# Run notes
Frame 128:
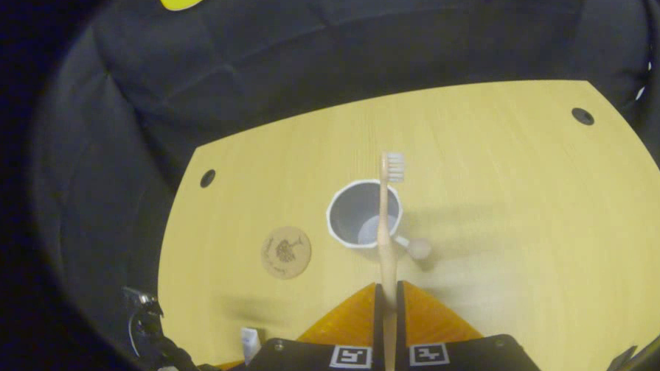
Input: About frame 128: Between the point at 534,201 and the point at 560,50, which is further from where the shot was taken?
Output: The point at 560,50
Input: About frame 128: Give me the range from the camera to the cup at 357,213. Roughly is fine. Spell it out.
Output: Thirty centimetres
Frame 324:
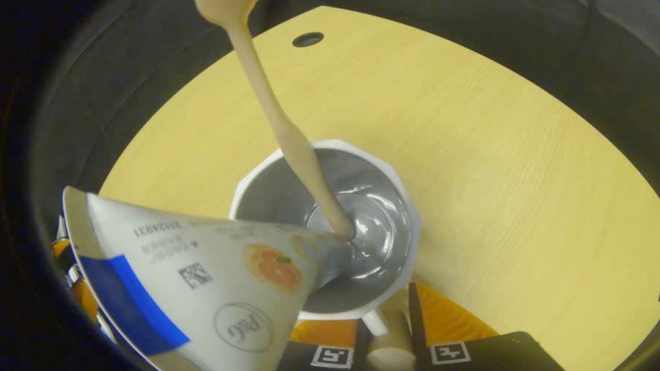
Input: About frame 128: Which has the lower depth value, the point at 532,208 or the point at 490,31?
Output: The point at 532,208
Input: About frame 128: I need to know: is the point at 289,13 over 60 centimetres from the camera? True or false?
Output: False
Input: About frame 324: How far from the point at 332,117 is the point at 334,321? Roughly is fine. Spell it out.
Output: Twenty-four centimetres
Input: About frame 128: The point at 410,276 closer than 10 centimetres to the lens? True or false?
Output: False
